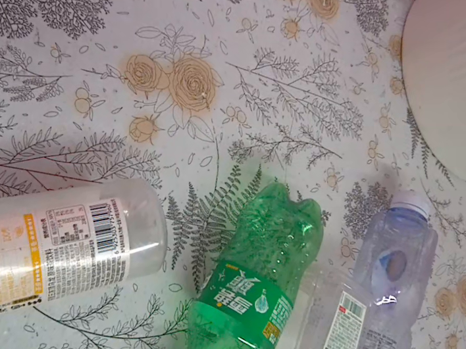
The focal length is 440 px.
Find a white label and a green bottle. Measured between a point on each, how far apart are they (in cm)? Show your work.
White label: at (32, 257), depth ~ 22.4 cm
Green bottle: at (238, 317), depth ~ 27.6 cm
Difference in the image plane ~ 11.8 cm
Depth difference = 27.6 - 22.4 = 5.2 cm
Total distance = sqrt(difference in the image plane**2 + depth difference**2) = sqrt(11.8**2 + 5.2**2) = 12.9 cm
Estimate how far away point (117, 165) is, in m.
0.310
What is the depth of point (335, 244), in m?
0.393
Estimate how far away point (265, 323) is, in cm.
27.8
